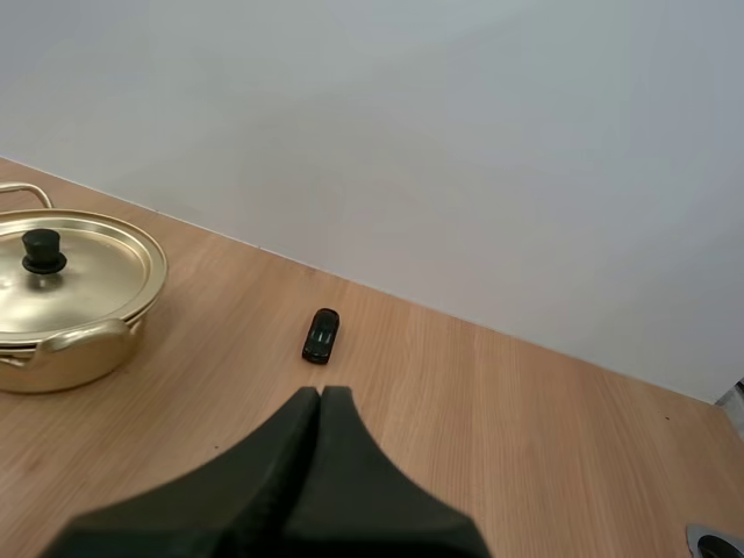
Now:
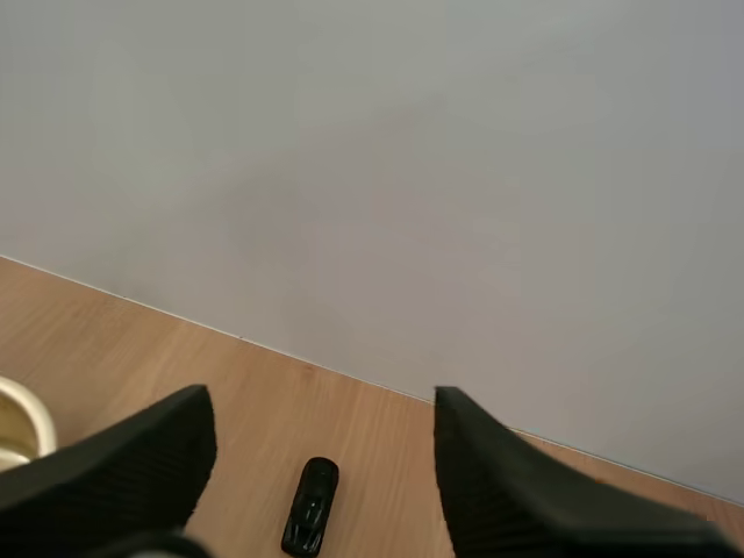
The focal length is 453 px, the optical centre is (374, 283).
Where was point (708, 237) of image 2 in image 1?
[569, 150]
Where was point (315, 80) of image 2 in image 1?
[350, 43]
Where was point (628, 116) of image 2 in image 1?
[523, 73]
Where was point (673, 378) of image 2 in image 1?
[560, 258]
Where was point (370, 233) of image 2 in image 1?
[371, 149]
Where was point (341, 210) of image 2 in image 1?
[353, 133]
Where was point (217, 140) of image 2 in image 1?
[278, 80]
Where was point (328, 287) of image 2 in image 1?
[336, 195]
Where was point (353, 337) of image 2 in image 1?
[348, 239]
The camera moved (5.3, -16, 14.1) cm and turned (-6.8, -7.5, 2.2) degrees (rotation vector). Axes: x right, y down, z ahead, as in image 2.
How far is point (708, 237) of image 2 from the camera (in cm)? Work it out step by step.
Match in image 1: (569, 150)
Lens distortion: small
Without the rotation = (569, 150) rotated by (6.8, 7.5, -2.2) degrees = (648, 68)
Disparity in y = 68 - 237 = -169 px
Pixels from centre = 68 - 283 = -215 px
Depth = (focal length * move down - pixels from centre * move ahead) / disparity = (453 * (-16) - (-215) * 14.1) / (-169) = (-7248 - (-3031.5)) / (-169) = -4216.5 / (-169) = 24.9 cm
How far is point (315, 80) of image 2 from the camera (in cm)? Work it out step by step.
Match in image 1: (350, 43)
Lens distortion: small
Without the rotation = (350, 43) rotated by (6.8, 7.5, -2.2) degrees = (399, -31)
Disparity in y = -31 - 80 = -111 px
Pixels from centre = -31 - 283 = -314 px
Depth = (focal length * move down - pixels from centre * move ahead) / disparity = (453 * (-16) - (-314) * 14.1) / (-111) = (-7248 - (-4427.4)) / (-111) = -2820.6 / (-111) = 25.4 cm
